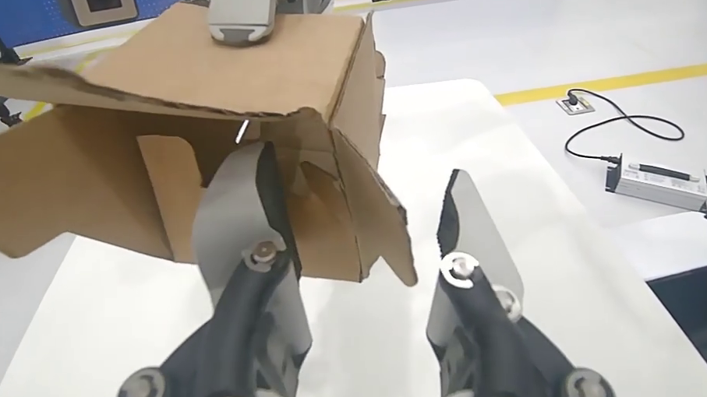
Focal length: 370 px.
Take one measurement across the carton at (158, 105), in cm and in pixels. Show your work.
True span ≈ 9.4 cm
Endpoints: (148, 253), (165, 12)
Span in the image = √((165 - 148)² + (253 - 12)²) = 242 px
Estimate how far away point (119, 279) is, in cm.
38.9
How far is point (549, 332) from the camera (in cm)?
31.2
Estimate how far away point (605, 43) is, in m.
1.99
